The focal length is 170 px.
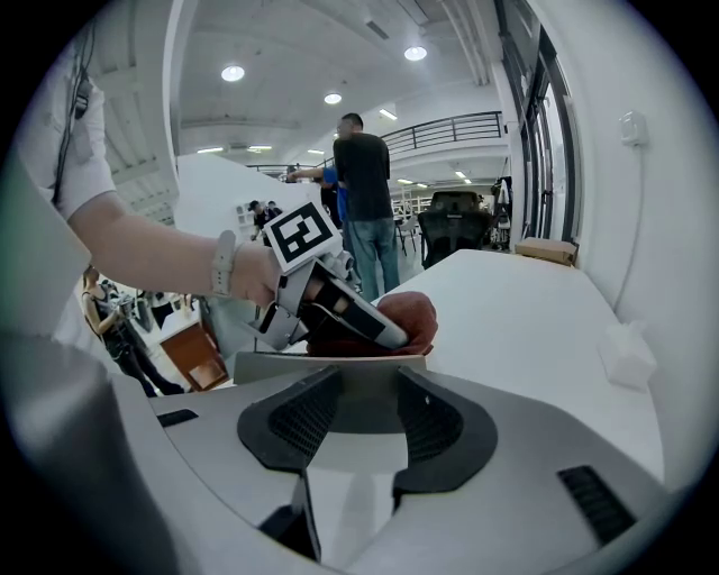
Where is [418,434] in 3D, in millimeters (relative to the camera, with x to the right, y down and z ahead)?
(31, 88, 79)

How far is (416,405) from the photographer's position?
0.08 metres

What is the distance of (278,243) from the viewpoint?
0.15 metres

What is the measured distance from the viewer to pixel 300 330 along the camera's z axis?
6.73 inches

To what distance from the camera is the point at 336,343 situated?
18.7 centimetres

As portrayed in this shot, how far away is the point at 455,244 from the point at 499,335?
1.14m

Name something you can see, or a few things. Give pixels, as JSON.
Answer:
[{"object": "railed balcony", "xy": [448, 126]}]

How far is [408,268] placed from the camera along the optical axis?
3150 millimetres

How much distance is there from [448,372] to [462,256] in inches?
24.15

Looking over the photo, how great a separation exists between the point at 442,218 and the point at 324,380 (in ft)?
4.02

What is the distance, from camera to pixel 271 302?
0.545 feet

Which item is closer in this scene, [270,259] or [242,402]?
[242,402]

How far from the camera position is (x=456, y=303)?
360mm

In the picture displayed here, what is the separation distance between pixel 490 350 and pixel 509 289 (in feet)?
0.91

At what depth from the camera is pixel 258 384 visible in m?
0.08

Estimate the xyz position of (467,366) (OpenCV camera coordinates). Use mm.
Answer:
(144, 115, 205)

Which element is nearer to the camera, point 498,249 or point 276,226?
point 276,226

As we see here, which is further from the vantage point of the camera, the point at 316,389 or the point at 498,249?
the point at 498,249
